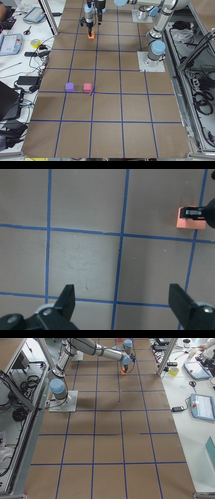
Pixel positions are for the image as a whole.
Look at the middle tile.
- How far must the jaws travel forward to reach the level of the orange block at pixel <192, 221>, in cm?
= 31.4
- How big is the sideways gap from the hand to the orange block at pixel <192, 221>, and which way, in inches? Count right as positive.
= 8.5
